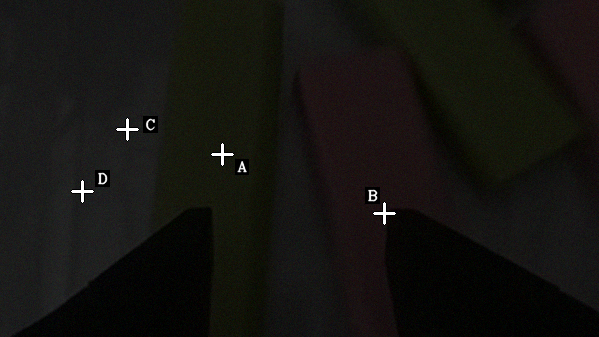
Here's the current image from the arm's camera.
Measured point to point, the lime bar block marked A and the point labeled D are 3.6 cm apart.
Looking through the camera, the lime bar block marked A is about 13.5 cm away.
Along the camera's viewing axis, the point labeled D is 14.4 cm out.
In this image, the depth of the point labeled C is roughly 14.8 cm.
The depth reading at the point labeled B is 13.6 cm.
